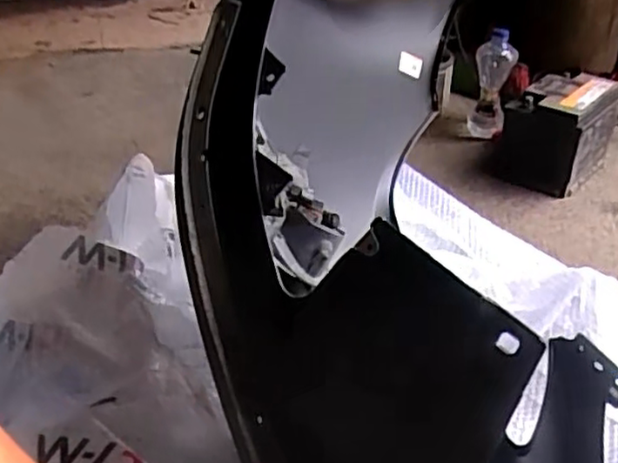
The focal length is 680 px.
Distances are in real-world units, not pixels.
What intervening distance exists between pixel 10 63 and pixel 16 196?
939 mm

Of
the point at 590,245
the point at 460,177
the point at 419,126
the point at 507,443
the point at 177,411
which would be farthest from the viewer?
the point at 460,177

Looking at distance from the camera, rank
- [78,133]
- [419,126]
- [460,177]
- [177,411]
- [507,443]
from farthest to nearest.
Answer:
[78,133], [460,177], [419,126], [177,411], [507,443]

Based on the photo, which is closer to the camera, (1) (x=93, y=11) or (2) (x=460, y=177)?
(2) (x=460, y=177)

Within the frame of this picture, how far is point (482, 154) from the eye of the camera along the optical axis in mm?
1441

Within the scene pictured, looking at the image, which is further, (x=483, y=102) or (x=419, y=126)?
(x=483, y=102)

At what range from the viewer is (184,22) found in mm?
2354

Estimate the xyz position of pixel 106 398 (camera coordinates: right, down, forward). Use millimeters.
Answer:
(-271, 223, 913)

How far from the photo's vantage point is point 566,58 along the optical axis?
1.57 metres

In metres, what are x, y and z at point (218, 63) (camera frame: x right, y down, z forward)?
(-0.104, -0.194, 0.782)

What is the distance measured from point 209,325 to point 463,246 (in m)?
0.63

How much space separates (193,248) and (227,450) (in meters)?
0.30

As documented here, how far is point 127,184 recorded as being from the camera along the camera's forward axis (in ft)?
3.80

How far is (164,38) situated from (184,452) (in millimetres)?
1821

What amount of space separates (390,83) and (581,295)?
1.377 ft

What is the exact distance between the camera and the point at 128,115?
1818 mm

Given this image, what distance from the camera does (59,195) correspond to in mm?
1471

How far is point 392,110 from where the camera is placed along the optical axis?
1.06 meters

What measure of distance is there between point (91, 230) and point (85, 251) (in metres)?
0.05

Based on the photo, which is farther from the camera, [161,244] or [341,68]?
[161,244]

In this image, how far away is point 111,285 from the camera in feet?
3.23

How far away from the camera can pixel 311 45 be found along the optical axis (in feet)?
3.02

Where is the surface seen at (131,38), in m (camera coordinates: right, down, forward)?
(-0.628, -0.683, 2.411)
